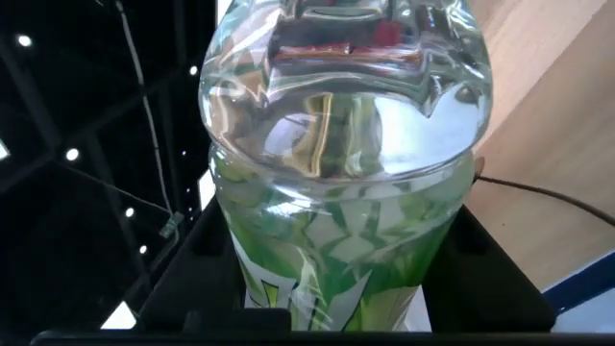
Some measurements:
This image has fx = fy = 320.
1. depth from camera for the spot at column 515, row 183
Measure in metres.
About 0.377 metres from the camera.
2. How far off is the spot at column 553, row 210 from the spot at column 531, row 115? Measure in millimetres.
Roughly 152 millimetres in a straight line.
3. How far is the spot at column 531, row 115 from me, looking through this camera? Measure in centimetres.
The depth is 39.2 centimetres.
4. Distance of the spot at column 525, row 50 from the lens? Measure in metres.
The camera is 0.348 metres from the spot at column 525, row 50.
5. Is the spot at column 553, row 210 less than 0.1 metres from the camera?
no
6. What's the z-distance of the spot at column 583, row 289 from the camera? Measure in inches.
The camera is 9.0 inches from the spot at column 583, row 289.
